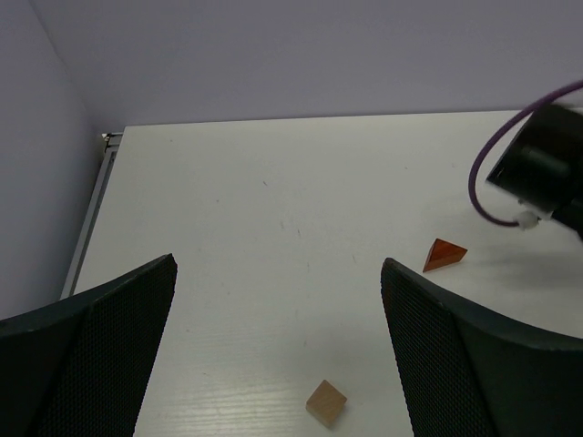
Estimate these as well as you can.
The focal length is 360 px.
depth of the tan cube at (325, 402) ... 35.6 centimeters
point (54, 16) depth ... 50.0 centimeters
lens-to-metal rail at (92, 214) distance ... 55.1 centimeters
